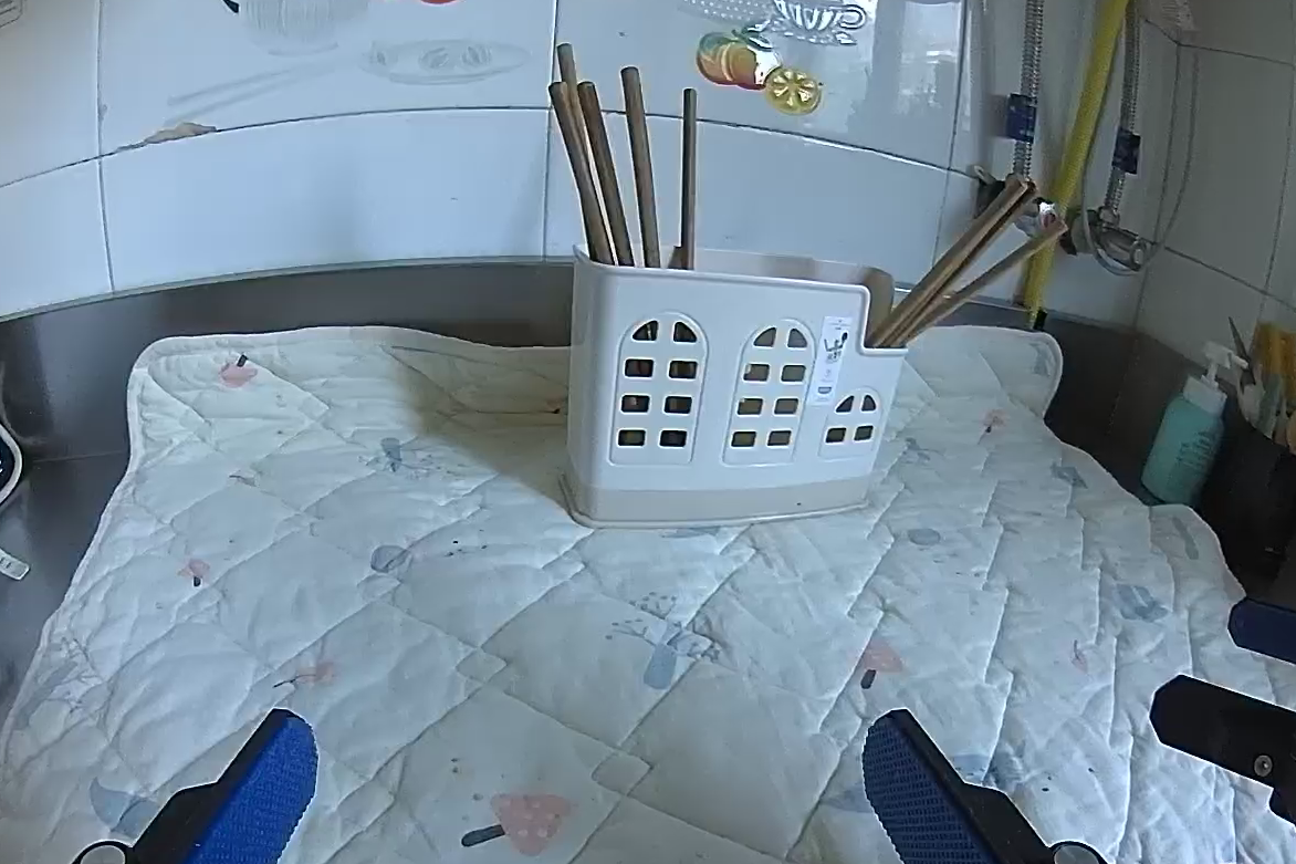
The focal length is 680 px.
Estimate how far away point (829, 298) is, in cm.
32.2
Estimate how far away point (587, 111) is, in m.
0.234
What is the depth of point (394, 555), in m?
0.337
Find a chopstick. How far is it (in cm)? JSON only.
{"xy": [628, 74], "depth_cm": 22.6}
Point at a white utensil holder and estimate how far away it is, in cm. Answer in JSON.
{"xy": [727, 388], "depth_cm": 34.1}
